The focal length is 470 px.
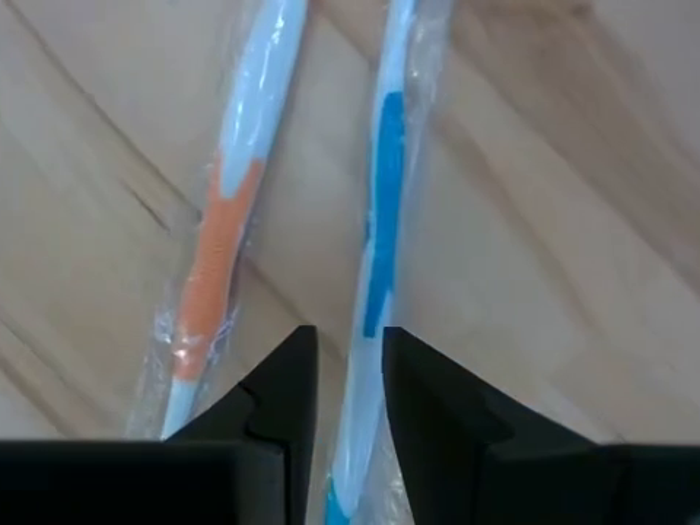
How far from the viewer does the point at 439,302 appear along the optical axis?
0.128m

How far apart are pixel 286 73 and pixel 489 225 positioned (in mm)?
66

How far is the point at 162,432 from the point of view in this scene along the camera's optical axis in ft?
0.412

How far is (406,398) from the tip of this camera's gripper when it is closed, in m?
0.026

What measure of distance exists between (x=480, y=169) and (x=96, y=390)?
0.120 m

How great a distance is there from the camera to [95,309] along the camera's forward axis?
0.124 m

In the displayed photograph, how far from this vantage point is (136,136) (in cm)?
12.3

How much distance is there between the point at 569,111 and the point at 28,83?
5.69 inches

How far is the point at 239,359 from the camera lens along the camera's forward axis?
12.6 cm

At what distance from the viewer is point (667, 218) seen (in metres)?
0.130

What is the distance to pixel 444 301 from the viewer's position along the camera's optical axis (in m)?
0.128

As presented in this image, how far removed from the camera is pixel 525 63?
0.127 meters

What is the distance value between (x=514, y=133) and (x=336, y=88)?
4.8cm

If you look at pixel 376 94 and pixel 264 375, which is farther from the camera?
pixel 376 94

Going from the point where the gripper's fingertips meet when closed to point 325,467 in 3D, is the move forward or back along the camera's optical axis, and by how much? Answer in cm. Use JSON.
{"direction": "forward", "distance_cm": 1.9}

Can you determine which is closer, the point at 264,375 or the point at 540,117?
the point at 264,375

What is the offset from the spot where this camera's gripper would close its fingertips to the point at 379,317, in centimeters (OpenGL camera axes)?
(0.7, 0.5, -1.3)

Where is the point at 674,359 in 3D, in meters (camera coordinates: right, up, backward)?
(0.084, -0.025, -0.132)

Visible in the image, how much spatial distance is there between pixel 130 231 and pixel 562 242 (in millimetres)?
115

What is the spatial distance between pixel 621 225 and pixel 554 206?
0.71 inches

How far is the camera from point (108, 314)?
0.407 feet

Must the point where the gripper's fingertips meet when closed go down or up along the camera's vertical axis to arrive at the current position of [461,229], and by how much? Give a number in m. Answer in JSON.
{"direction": "up", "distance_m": 0.028}

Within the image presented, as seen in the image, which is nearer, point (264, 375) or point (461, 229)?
point (264, 375)

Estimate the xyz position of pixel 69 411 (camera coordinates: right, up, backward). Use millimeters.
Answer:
(-78, -42, -124)

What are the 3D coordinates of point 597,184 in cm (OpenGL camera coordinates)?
(6.4, 2.0, -12.9)
